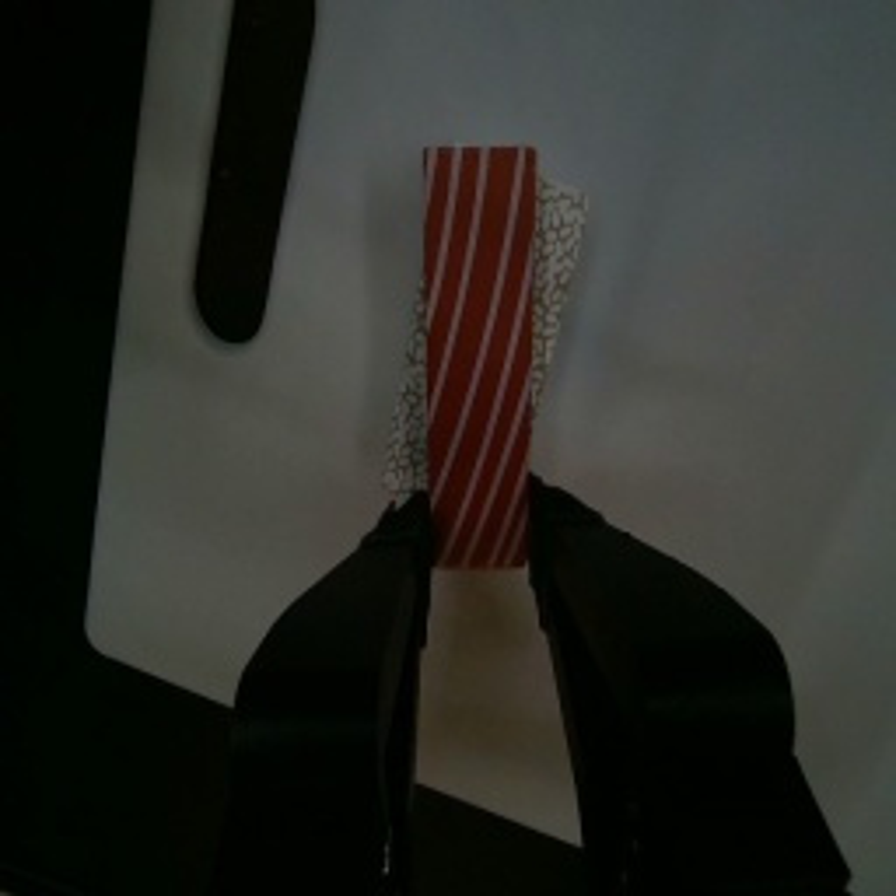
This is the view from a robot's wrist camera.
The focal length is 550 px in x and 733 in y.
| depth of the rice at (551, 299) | 14.3 centimetres. |
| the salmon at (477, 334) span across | 2.4 centimetres. |
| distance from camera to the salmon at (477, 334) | 12.9 centimetres. |
